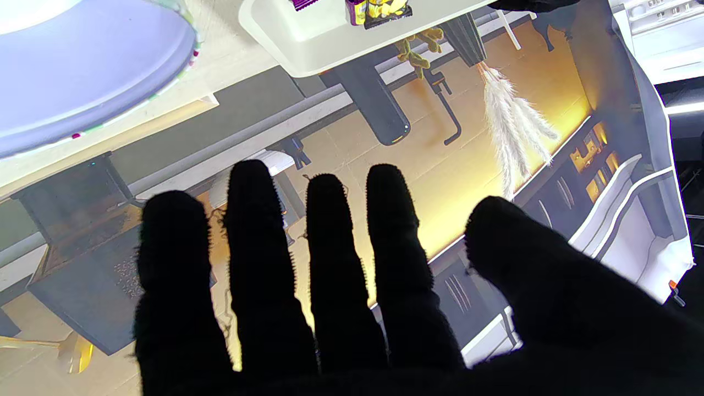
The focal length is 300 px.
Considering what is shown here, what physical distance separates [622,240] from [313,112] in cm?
97.7

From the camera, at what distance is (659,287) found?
0.94 m

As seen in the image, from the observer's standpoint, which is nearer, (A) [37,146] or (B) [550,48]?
(A) [37,146]

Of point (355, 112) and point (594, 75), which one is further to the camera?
point (594, 75)

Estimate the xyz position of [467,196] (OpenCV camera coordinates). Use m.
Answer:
(0.263, -0.002, 0.657)

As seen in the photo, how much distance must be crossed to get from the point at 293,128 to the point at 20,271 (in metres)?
0.42

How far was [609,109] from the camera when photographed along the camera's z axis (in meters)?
0.93

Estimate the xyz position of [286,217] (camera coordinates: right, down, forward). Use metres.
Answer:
(-0.105, 0.035, 0.516)

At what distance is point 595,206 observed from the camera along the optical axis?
83.9cm

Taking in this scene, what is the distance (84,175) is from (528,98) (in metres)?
0.95

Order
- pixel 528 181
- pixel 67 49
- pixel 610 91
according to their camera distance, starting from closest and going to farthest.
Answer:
pixel 67 49 → pixel 528 181 → pixel 610 91

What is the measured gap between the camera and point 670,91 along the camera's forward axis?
3389 mm

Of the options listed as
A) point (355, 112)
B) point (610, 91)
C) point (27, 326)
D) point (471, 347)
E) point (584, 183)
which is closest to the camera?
point (27, 326)

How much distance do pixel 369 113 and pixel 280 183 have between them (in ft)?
0.74

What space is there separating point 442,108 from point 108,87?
24.18 inches

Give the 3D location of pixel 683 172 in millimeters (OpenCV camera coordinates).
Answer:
(3881, -287, 3390)

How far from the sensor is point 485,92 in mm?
717

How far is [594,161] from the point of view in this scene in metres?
0.87

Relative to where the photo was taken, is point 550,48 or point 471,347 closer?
point 471,347

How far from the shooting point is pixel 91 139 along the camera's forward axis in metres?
0.40

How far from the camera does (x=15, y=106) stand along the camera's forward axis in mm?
145

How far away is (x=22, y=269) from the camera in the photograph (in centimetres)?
38.4

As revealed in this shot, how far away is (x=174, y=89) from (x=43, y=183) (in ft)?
0.73
